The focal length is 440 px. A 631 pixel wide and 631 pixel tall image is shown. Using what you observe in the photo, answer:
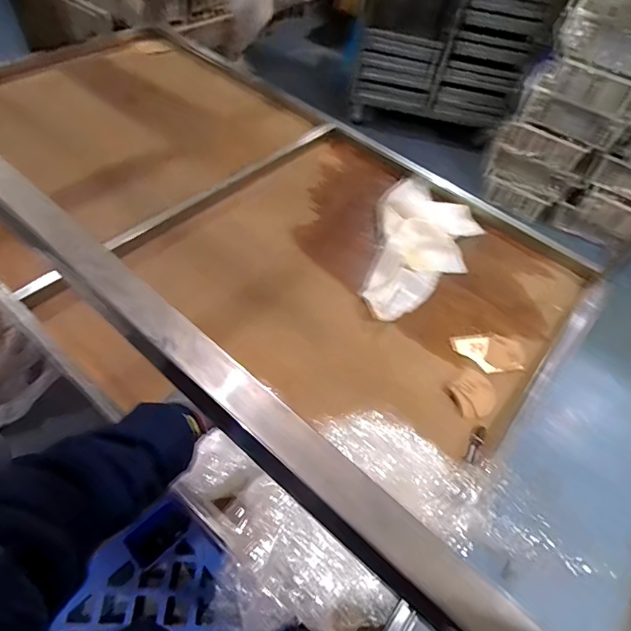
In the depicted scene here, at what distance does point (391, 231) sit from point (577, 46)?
4.617 feet

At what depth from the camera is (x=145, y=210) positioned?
1.449m

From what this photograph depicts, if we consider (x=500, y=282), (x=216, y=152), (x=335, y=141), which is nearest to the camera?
(x=500, y=282)

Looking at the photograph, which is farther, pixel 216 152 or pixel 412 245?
pixel 216 152

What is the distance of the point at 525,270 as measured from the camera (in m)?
1.123

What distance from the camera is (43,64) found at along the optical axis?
1.271 metres

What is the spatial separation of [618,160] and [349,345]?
6.121 feet

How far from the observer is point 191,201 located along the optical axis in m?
1.126

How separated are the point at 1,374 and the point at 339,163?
1.216m

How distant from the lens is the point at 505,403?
900 millimetres

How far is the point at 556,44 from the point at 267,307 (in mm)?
1840

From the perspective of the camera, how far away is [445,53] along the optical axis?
2.473 metres

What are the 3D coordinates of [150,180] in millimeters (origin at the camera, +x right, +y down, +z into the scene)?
(-533, -437, 1421)

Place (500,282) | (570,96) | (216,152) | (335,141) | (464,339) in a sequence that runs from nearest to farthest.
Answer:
(464,339)
(500,282)
(335,141)
(216,152)
(570,96)

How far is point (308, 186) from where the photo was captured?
1.243 metres

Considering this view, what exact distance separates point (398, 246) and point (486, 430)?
0.484 metres

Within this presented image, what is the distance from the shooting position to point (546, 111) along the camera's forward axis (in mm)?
2038

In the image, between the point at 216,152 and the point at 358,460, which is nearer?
the point at 358,460

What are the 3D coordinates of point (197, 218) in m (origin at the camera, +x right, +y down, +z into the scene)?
(-0.296, -0.243, 1.105)

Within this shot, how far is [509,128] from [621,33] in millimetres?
553

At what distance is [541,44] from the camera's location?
2.332m

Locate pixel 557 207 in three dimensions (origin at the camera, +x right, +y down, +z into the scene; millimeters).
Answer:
(1267, -566, 2298)

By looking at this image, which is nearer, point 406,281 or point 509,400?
point 509,400
